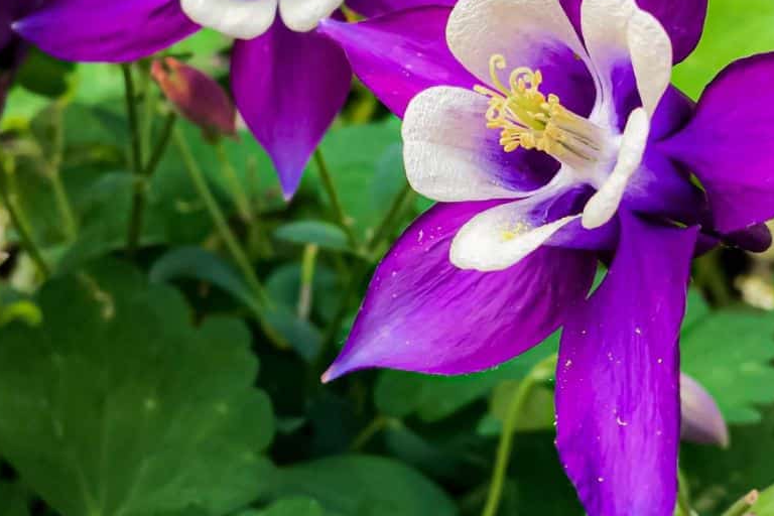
Which of these is closer to the viewer: the purple columbine flower at [589, 166] or the green leaflet at [122, 405]? Answer: the purple columbine flower
Guess how far the white inner petal at [508, 22] is from the lens. Use inches. Answer: 5.5 inches
How far away does the point at [491, 92] sit from the point where this was shot? Use inches. Answer: 5.7 inches
What's the as-the-crow-flies distance from the green leaflet at [122, 405] to the purple columbine flower at [589, 166]? Use inches. Answer: 2.9 inches
hey which is further back, the point at [481, 53] or the point at [26, 341] Answer: the point at [26, 341]
the depth at the point at [115, 298]? Use inches. Answer: 7.7 inches
